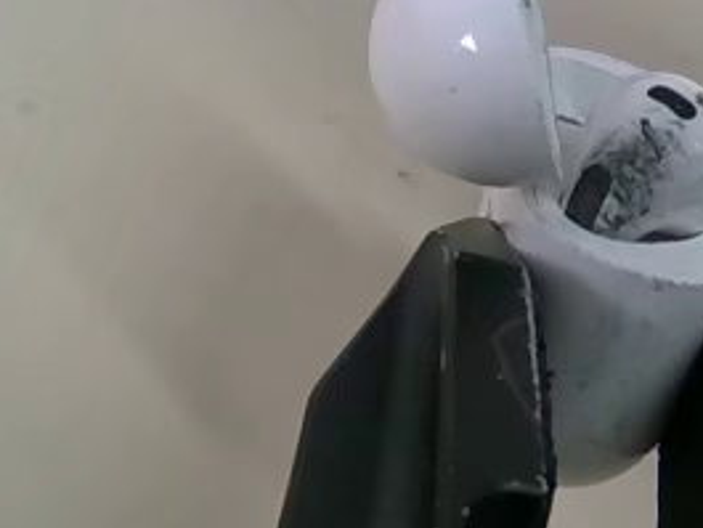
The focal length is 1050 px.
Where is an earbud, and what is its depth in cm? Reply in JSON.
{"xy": [653, 171], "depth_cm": 7.9}
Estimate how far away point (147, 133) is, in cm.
16.4
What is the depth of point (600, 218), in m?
0.081
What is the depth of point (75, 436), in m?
0.122
